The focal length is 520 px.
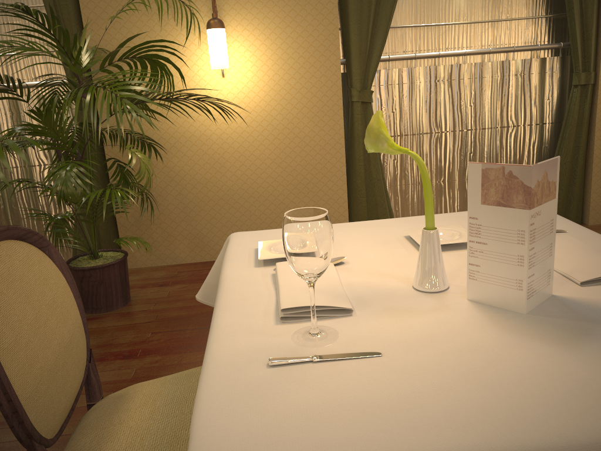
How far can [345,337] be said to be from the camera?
3.00 feet

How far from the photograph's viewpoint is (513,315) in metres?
0.95

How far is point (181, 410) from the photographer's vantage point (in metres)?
1.18

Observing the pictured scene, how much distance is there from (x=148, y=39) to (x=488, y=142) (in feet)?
8.30

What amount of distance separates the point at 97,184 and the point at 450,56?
8.74ft

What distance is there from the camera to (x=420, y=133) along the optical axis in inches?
152

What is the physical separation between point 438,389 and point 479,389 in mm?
57

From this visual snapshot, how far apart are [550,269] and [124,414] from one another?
964mm

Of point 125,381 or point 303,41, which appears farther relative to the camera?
point 303,41

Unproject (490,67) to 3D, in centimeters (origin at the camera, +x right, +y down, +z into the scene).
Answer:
(139, -115, 379)

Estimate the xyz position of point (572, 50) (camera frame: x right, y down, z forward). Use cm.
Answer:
(193, -124, 369)

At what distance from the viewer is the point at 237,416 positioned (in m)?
0.72

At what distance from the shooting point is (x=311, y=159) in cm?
367

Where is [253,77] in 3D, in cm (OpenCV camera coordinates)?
(-32, -99, 350)

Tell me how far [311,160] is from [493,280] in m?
2.77

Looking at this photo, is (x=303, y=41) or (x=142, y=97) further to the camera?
(x=303, y=41)

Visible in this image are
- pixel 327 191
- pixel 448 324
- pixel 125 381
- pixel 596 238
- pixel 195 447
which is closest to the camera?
pixel 195 447

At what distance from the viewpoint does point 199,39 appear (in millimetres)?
3415

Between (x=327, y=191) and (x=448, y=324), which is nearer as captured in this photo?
(x=448, y=324)

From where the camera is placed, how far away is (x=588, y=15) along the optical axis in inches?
141

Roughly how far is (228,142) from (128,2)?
106 cm

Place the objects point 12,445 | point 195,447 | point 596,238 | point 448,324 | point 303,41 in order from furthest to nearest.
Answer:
point 303,41 > point 12,445 > point 596,238 > point 448,324 > point 195,447

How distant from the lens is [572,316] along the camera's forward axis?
3.05 ft
